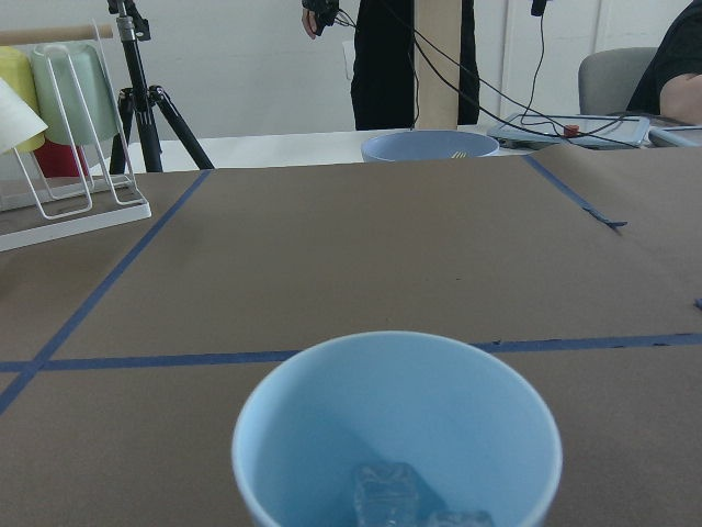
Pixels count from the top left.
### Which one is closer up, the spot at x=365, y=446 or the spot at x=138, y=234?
the spot at x=365, y=446

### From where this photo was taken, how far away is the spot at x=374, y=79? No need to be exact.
147 cm

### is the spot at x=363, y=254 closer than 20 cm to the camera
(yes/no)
no

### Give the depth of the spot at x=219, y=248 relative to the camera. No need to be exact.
43 cm

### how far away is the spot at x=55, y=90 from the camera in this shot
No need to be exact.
45 cm

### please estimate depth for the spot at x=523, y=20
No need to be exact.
226 cm

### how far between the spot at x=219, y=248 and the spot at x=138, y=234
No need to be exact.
9 cm

